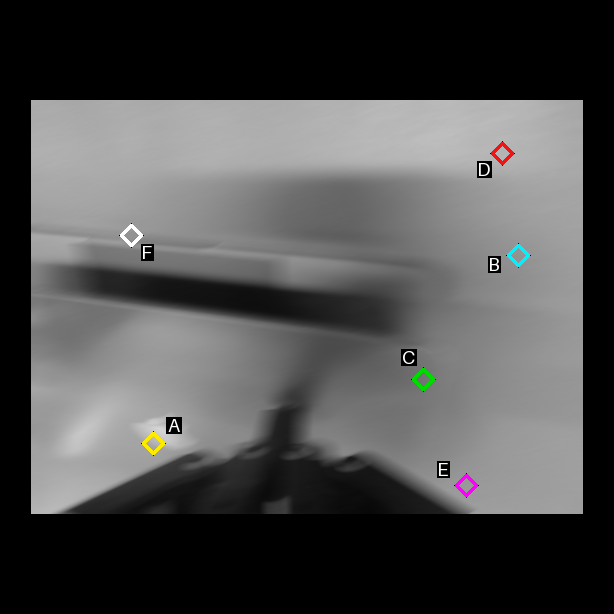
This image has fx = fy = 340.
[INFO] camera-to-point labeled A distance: 0.202 meters.
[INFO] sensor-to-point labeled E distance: 0.224 meters.
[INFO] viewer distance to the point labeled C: 0.136 meters.
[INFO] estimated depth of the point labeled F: 0.206 meters.
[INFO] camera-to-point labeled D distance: 0.148 meters.
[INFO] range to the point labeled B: 0.162 meters.
